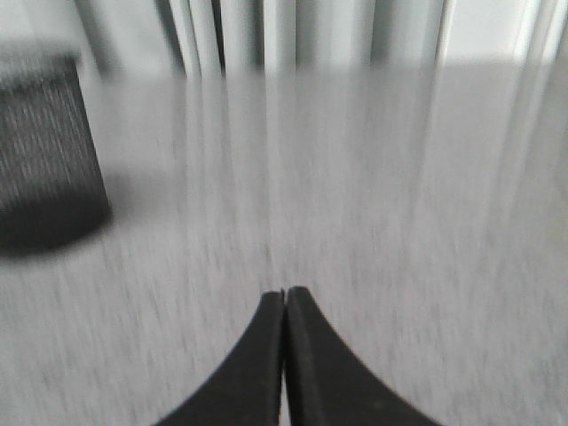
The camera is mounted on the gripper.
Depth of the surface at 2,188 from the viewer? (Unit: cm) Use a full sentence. The z-distance from the camera to the surface at 2,188 is 23.8 centimeters.
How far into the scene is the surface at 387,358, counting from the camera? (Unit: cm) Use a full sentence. Measured from the camera, the surface at 387,358 is 19.4 centimeters away.
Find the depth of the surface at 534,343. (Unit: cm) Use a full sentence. In camera coordinates, the surface at 534,343 has a depth of 20.0 centimeters.
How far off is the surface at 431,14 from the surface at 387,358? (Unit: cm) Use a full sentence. The surface at 387,358 and the surface at 431,14 sit about 61.6 centimeters from each other.
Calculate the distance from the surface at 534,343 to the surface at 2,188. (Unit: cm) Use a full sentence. Measured in 3D, the distance from the surface at 534,343 to the surface at 2,188 is 28.0 centimeters.
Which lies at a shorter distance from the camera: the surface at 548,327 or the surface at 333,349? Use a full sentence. Of the surface at 548,327 and the surface at 333,349, the lower depth value goes to the surface at 333,349.
